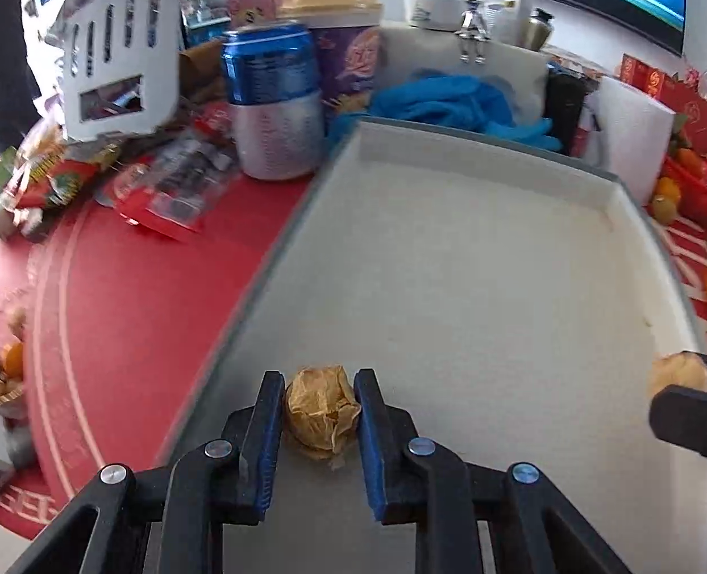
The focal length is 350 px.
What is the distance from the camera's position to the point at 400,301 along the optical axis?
0.525 feet

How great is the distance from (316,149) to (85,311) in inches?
7.19

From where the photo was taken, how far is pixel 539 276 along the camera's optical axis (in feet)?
0.568

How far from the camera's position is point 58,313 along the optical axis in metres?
0.157

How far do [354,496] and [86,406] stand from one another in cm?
12.7

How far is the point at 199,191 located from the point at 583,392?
250 millimetres

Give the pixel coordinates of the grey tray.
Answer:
[439, 259]

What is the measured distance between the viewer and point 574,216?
214 mm

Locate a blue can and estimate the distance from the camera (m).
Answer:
(268,72), 0.176 m

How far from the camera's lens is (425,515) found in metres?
0.059

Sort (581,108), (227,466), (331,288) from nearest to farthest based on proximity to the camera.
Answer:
(227,466)
(331,288)
(581,108)

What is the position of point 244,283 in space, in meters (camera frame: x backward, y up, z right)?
(-0.174, 0.002, -0.056)

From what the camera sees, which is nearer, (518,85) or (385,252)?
(385,252)

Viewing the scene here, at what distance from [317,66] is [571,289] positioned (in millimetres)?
218

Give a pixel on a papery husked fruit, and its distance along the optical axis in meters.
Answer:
(322, 411), 0.098 meters

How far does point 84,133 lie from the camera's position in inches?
8.48

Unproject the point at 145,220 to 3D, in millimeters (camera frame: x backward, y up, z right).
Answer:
(-191, 43, -130)

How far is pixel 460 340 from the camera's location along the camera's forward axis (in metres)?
0.145

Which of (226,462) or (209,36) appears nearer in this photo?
(226,462)

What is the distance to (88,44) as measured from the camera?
0.174m
